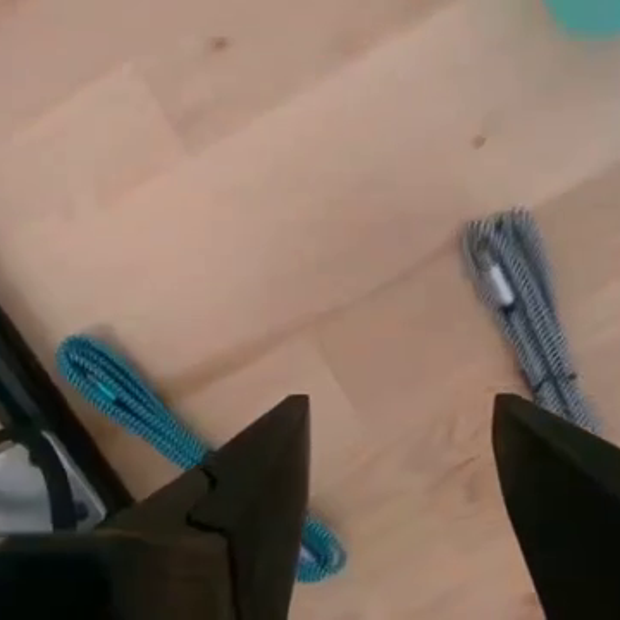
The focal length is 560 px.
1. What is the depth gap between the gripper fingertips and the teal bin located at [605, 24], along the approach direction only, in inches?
6.7in
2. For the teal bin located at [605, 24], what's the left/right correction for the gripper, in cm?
right 10.0cm
